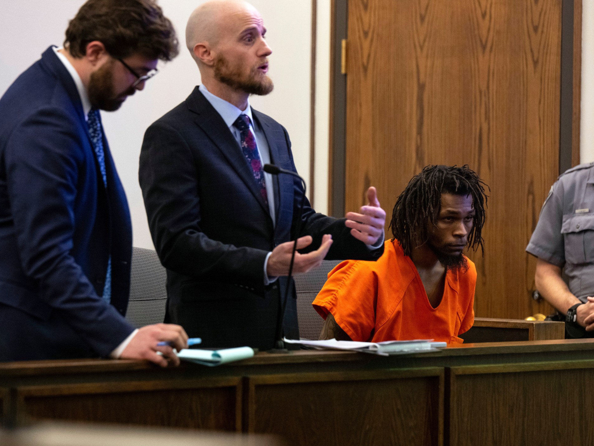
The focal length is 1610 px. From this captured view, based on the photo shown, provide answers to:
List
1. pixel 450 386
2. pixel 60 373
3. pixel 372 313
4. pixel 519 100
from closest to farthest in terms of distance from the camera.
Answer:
pixel 60 373, pixel 450 386, pixel 372 313, pixel 519 100

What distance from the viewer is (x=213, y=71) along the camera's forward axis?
13.1 ft

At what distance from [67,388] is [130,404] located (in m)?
0.16

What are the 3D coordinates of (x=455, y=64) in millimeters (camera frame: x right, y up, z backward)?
(785, 785, -7989)

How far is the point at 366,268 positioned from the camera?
4.86 metres

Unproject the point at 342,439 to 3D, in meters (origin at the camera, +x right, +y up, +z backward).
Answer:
(0.10, -0.46, -3.42)

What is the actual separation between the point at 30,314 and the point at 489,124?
5121 mm

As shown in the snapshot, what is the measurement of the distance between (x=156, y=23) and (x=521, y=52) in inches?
187

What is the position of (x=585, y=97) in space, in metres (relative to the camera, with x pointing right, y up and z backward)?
(1.32, 0.57, -7.39)

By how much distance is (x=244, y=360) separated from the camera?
3200 mm

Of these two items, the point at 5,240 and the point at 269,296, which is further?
the point at 269,296

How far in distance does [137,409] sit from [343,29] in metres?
5.70

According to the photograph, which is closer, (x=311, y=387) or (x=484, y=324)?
(x=311, y=387)

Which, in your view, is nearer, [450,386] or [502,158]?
[450,386]

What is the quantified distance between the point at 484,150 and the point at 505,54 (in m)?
0.47

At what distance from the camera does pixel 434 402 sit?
3624 millimetres

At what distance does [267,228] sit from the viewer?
152 inches

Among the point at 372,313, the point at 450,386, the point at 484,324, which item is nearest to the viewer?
the point at 450,386

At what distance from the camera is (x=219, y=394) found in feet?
10.4

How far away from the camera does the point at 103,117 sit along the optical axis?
8.02m

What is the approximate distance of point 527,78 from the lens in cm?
767

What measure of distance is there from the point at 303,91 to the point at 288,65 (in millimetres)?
161

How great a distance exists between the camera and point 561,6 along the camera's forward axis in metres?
7.49
